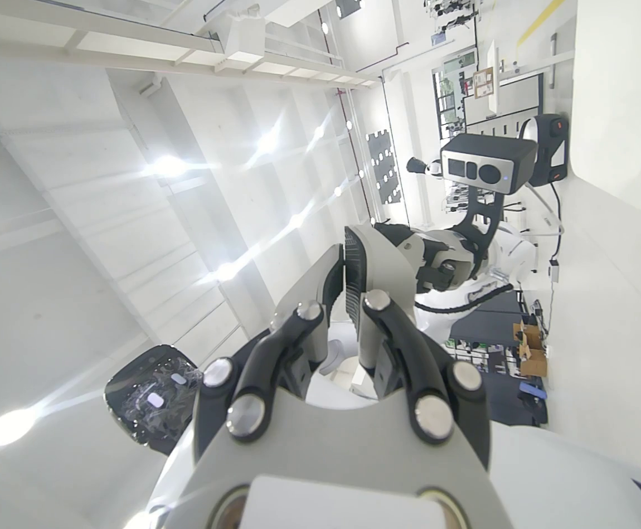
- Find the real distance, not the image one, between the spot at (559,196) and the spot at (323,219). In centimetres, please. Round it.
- Approximately 463 cm.
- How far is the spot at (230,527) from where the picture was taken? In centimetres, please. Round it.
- 6 cm.
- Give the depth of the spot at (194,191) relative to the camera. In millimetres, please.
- It's roughly 3738 mm from the lens.
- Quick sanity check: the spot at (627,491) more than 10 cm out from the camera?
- Yes
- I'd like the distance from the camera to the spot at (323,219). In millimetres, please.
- Roughly 6220 mm from the viewpoint.
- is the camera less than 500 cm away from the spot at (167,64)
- Yes
